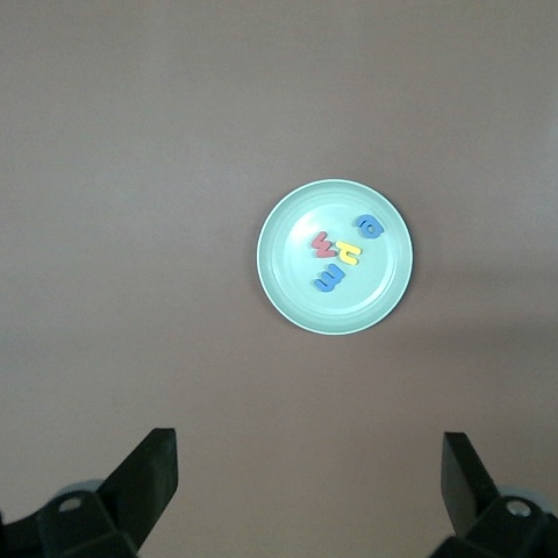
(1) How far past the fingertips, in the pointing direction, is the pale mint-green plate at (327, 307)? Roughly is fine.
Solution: ~44 cm
